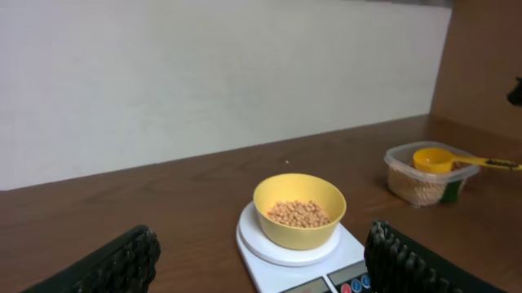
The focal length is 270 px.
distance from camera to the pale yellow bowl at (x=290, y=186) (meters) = 0.399
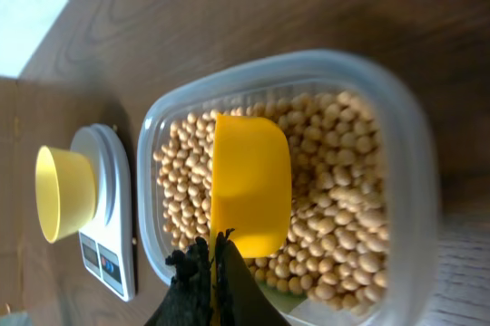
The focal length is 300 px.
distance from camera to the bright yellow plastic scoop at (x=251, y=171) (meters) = 0.114
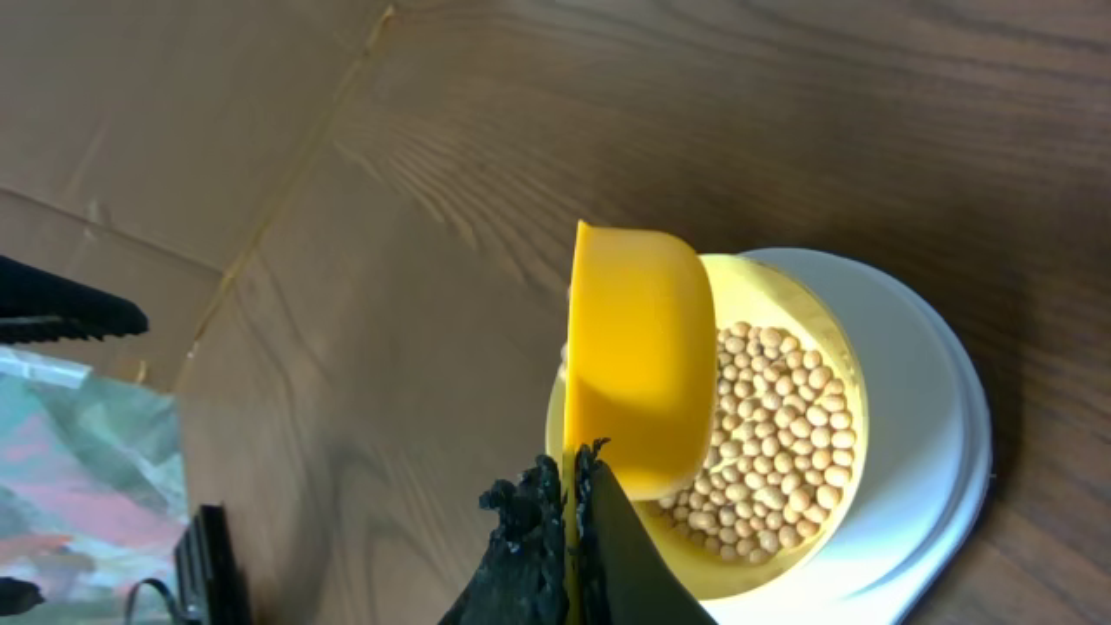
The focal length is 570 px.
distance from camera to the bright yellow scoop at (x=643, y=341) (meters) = 0.115
